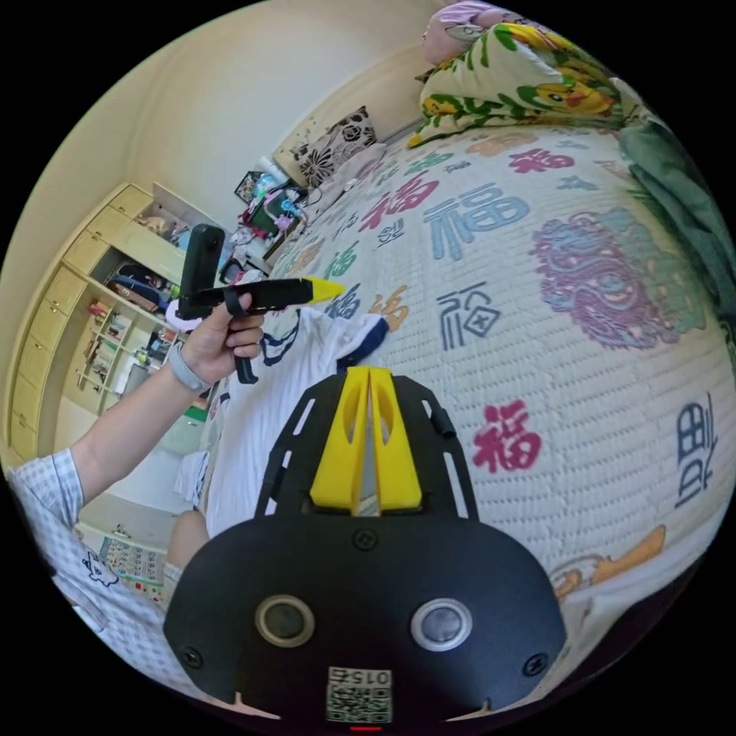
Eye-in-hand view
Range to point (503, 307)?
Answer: 14.6 cm.
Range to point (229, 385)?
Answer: 61.9 cm.
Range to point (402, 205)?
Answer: 33.2 cm.
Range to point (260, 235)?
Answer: 150.4 cm.
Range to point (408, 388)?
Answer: 10.1 cm.
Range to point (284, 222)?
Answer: 129.4 cm.
